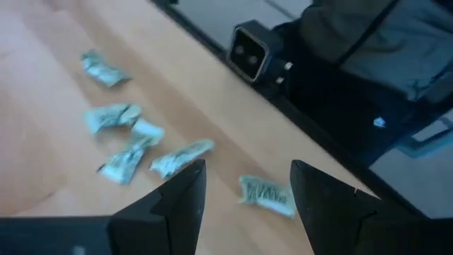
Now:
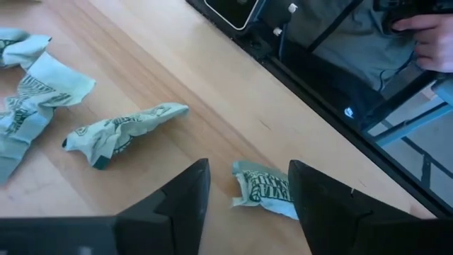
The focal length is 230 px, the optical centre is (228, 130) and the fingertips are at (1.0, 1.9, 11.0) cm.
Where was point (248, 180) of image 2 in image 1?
[250, 187]
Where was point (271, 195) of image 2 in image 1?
[262, 196]
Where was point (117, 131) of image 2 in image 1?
[176, 159]
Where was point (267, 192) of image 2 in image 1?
[259, 195]
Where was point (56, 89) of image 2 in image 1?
[147, 137]
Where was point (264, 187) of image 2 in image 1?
[258, 191]
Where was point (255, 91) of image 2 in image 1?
[264, 124]
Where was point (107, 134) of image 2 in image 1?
[171, 161]
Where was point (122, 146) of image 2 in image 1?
[179, 167]
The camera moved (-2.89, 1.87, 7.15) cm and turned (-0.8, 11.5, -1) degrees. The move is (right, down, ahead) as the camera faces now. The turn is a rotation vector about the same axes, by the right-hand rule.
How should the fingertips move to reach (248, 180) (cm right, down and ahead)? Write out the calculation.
Same point in image 1: (250, 187)
Lens distortion: small
Without the rotation = (250, 187) rotated by (0.8, -11.5, 1) degrees = (203, 184)
Parallax in x = 203 - 248 = -45 px
Pixels from centre = 203 - 228 = -25 px
Depth = (focal length * move right - pixels from centre * move ahead) / parallax = (230 * (-2.89) - (-25) * 7.15) / (-45) = (-664.7 - (-178.75)) / (-45) = -485.95 / (-45) = 10.8 cm
Right of the camera = (x - centre x) * depth / focal length = (248 - 228) * 10.8 / 230 = 0.9 cm
Down from the camera = (y - centre y) * depth / focal length = (180 - 130) * 10.8 / 230 = 2.3 cm
From the fingertips = (right, down, depth) - fingertips = (0.9, 2.3, 10.8) - (1.0, 1.9, 11.0) = (-0.1, 0.4, -0.2) cm
Would the fingertips close on that exact spot? yes
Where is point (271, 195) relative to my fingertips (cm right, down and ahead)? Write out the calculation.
Same point in image 1: (262, 196)
Lens distortion: small
Without the rotation = (262, 196) rotated by (0.8, -11.5, 1) degrees = (214, 192)
Parallax in x = 214 - 271 = -57 px
Pixels from centre = 214 - 228 = -14 px
Depth = (focal length * move right - pixels from centre * move ahead) / parallax = (230 * (-2.89) - (-14) * 7.15) / (-57) = (-664.7 - (-100.1)) / (-57) = -564.6 / (-57) = 9.9 cm
Right of the camera = (x - centre x) * depth / focal length = (271 - 228) * 9.9 / 230 = 1.9 cm
Down from the camera = (y - centre y) * depth / focal length = (195 - 130) * 9.9 / 230 = 2.8 cm
From the fingertips = (right, down, depth) - fingertips = (1.9, 2.8, 9.9) - (1.0, 1.9, 11.0) = (0.9, 0.9, -1.1) cm
Would the fingertips close on that exact spot? yes
